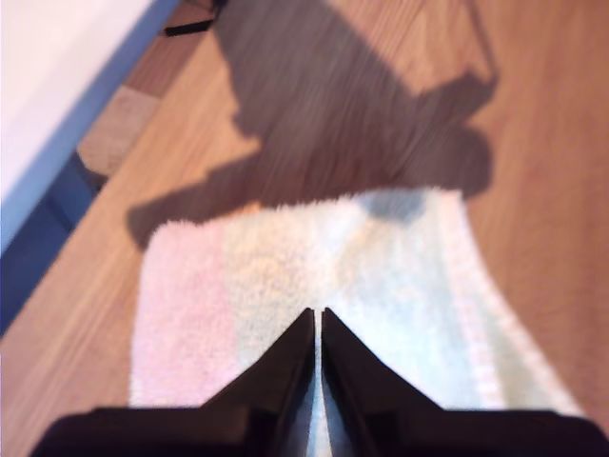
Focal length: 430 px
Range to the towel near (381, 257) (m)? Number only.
0.186
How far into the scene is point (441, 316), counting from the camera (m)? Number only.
0.178
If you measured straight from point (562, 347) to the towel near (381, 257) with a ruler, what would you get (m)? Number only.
0.082
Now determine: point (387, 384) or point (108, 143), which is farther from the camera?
point (108, 143)
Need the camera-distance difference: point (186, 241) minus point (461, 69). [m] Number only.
-0.053
